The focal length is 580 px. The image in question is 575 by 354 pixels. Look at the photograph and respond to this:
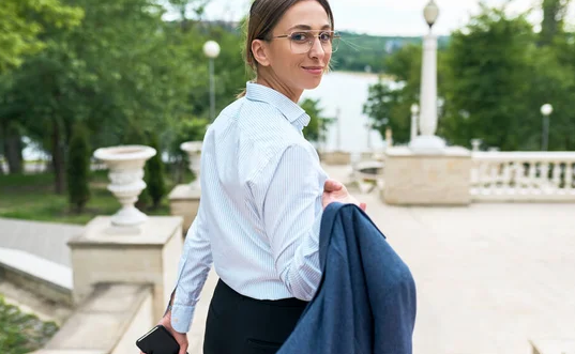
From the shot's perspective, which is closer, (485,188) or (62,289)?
(62,289)

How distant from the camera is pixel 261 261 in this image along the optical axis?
1.32 metres

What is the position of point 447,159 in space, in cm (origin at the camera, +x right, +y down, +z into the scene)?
(255, -27, 924)

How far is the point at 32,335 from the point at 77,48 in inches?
651

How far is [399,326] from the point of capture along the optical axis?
1.09 meters

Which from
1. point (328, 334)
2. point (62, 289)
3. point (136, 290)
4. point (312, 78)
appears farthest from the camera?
point (62, 289)

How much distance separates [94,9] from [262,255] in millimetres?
19408

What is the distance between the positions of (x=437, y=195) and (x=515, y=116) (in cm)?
2489

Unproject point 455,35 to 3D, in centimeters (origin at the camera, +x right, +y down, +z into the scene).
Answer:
(891, -750, 3059)

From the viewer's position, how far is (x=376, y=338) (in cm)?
111

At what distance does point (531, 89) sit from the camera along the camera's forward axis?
107 feet

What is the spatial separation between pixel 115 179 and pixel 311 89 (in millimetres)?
3304

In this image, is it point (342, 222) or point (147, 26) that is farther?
point (147, 26)

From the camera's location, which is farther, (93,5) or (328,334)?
(93,5)

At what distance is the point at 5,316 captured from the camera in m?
4.89

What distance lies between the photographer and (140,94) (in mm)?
20277

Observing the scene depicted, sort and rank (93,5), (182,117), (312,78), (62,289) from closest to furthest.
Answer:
(312,78) < (62,289) < (93,5) < (182,117)

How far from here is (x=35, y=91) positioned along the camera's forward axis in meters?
19.8

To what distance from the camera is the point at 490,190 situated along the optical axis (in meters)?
9.71

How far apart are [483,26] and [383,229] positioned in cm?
2538

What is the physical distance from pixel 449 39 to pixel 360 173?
891 inches

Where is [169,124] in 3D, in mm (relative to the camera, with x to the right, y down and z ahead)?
(-4304, -1917, 20944)

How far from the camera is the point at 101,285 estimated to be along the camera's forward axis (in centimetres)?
398
